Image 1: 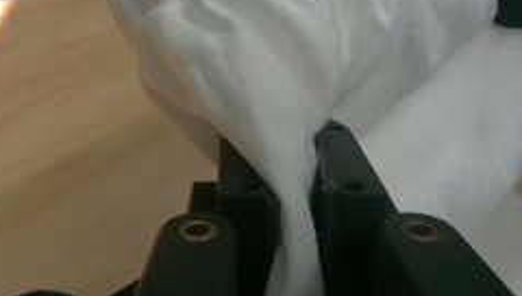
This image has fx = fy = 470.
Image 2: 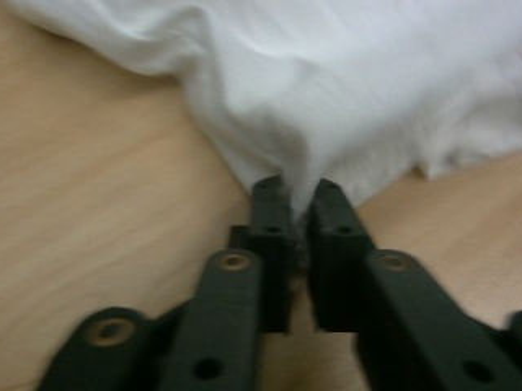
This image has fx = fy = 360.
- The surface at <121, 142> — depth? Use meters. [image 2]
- 0.137 m
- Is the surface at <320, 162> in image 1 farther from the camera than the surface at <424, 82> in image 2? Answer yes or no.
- No
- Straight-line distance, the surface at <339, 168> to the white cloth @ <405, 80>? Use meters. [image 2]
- 0.042 m
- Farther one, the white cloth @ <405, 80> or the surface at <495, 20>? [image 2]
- The surface at <495, 20>
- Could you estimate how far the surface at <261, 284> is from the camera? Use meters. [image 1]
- 0.083 m
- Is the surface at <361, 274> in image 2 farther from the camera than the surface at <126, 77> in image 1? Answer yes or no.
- No
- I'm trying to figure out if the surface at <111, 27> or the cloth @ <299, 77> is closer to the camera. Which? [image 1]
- The cloth @ <299, 77>
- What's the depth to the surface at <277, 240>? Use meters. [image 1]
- 0.084 m
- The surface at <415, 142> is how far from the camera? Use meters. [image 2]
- 0.127 m
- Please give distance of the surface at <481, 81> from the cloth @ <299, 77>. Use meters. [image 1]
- 0.094 m
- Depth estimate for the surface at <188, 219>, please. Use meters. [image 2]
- 0.124 m
